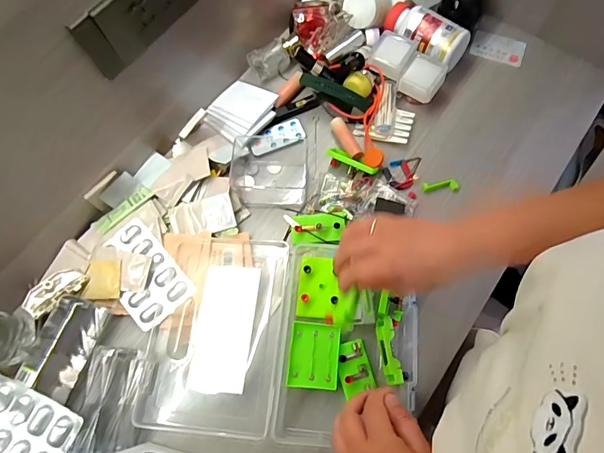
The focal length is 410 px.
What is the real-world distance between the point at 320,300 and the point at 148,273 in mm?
231

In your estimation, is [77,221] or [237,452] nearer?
[237,452]

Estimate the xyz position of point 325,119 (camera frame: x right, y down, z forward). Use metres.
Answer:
(0.037, -0.166, 0.628)

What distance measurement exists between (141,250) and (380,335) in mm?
334

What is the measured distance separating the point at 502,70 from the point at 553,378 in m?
0.558

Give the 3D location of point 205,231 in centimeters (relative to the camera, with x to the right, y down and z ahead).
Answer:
(-12.9, 0.7, 56.2)

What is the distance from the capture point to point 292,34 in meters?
0.649

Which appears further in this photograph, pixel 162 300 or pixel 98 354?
pixel 162 300

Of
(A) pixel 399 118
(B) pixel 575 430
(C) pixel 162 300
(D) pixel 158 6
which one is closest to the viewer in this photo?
(B) pixel 575 430

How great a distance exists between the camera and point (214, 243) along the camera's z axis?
55.2 centimetres

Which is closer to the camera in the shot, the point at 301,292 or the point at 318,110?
the point at 301,292

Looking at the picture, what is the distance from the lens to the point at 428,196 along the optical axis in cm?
56.4

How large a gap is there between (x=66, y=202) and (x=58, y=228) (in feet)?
0.123

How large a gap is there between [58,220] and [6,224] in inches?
2.17

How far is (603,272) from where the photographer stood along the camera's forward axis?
8.93 inches

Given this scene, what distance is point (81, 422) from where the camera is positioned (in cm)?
45.5

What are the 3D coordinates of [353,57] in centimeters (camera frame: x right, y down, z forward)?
(7.8, -25.6, 60.7)

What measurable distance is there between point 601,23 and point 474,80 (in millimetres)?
207

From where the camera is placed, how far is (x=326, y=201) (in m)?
0.564

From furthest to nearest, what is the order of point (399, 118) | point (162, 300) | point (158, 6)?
point (399, 118)
point (162, 300)
point (158, 6)

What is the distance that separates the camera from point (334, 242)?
0.542 meters

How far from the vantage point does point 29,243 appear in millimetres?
544

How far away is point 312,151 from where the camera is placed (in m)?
0.609
